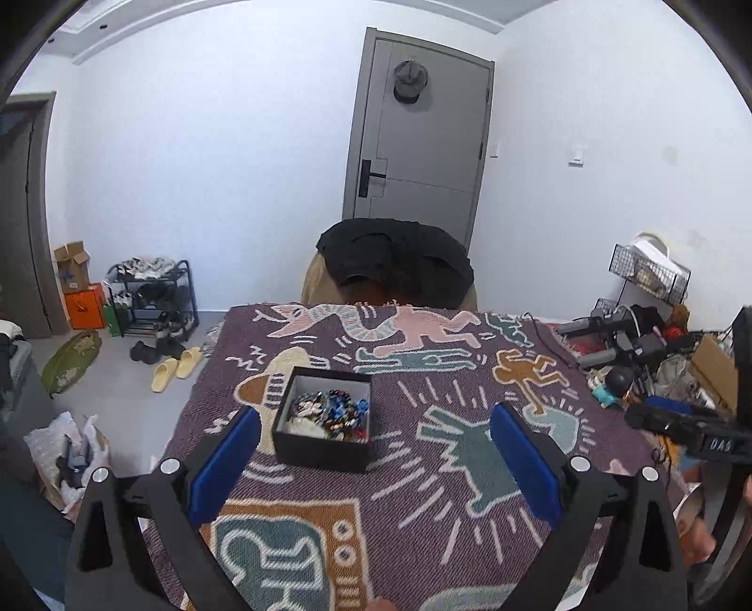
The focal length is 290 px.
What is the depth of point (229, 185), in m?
1.460
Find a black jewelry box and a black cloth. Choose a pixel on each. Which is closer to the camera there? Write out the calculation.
Black jewelry box: pixel (301, 450), depth ≈ 28.0 cm
Black cloth: pixel (419, 262), depth ≈ 83.3 cm
Compare the depths: 28.0 < 83.3
Closer to the camera: black jewelry box
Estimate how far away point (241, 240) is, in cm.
165.1
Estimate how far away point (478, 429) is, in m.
0.378
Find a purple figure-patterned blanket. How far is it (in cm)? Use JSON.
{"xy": [437, 529], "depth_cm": 24.1}
